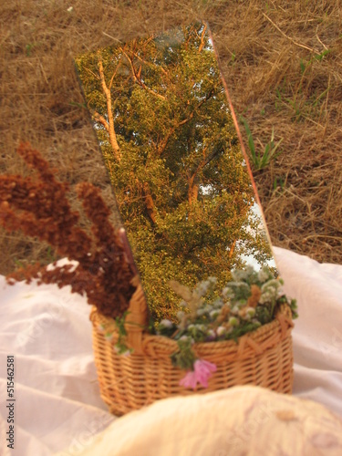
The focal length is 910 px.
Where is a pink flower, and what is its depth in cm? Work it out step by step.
Position in the image: (198, 374)
Edges: (181, 386), (213, 364)
Size in the image = √((213 − 181)² + (386 − 364)²) = 39 px
True size ≈ 4.6 cm
Depth = focal length × true size ÷ size in the image = 910 × 4.6 ÷ 39 = 107.3 cm
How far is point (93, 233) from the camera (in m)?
1.064
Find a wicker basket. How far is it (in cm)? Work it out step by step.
Position in the image: (165, 378)
Edges: (96, 365), (291, 354)
Size in the image = √((291 − 96)² + (365 − 354)²) = 195 px
True size ≈ 23.9 cm
Depth = focal length × true size ÷ size in the image = 910 × 23.9 ÷ 195 = 111.5 cm
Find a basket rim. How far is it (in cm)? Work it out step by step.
Position in the image: (212, 347)
Edges: (96, 330), (289, 334)
Size in the image = √((289 − 96)² + (334 − 330)²) = 193 px
True size ≈ 23.2 cm
Depth = focal length × true size ÷ size in the image = 910 × 23.2 ÷ 193 = 109.4 cm
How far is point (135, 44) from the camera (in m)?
1.241
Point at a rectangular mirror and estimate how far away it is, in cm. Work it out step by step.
Position in the image: (174, 160)
Edges: (141, 39), (221, 288)
Size in the image = √((221 − 141)² + (288 − 39)²) = 262 px
True size ≈ 34.9 cm
Depth = focal length × true size ÷ size in the image = 910 × 34.9 ÷ 262 = 121.2 cm
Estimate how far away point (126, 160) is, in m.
1.202
